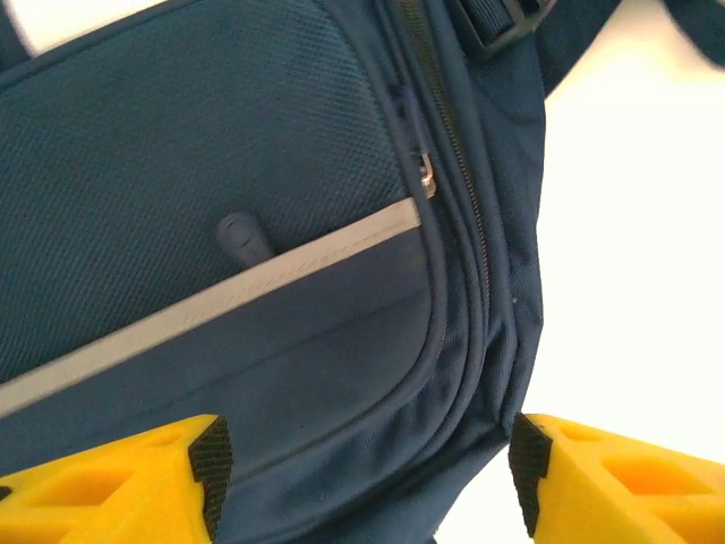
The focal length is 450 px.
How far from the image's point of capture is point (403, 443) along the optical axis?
6.36 inches

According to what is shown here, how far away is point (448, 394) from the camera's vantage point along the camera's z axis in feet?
0.523

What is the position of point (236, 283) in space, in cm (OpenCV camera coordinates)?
(-4.1, 0.4, 14.3)

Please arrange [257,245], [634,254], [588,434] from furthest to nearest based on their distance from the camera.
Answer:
[634,254]
[257,245]
[588,434]

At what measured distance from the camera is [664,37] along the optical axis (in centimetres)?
19.3

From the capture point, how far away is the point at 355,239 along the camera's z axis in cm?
14.1

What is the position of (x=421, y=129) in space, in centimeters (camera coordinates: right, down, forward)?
(2.0, -4.8, 15.0)

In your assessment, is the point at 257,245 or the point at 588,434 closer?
the point at 588,434

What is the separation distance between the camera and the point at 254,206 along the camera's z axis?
143 millimetres

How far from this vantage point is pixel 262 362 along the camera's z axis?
14.7cm

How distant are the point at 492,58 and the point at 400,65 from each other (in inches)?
1.66

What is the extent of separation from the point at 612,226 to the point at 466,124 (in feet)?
0.309

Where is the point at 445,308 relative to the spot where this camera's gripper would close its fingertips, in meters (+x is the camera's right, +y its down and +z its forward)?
(0.026, -0.022, 0.054)

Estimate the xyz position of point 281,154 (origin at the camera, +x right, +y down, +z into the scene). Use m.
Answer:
(-0.026, -0.037, 0.143)

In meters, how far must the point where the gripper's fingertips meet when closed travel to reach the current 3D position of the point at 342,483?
0.083

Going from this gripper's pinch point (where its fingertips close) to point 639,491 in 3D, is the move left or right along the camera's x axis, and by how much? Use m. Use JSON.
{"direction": "right", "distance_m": 0.043}

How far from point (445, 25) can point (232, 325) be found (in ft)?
0.418

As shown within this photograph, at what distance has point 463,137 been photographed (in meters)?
0.156

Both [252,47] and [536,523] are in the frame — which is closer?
[536,523]

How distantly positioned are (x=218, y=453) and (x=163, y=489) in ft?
0.072

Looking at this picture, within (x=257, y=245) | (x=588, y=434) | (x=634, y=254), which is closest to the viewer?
(x=588, y=434)

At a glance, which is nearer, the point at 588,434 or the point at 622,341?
the point at 588,434

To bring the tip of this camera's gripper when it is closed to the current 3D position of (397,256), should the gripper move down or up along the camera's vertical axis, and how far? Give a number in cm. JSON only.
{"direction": "up", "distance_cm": 4.0}

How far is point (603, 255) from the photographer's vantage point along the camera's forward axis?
0.662ft

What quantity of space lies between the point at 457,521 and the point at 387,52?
21.0cm

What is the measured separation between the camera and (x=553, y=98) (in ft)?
0.657

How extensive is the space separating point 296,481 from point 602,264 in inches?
6.32
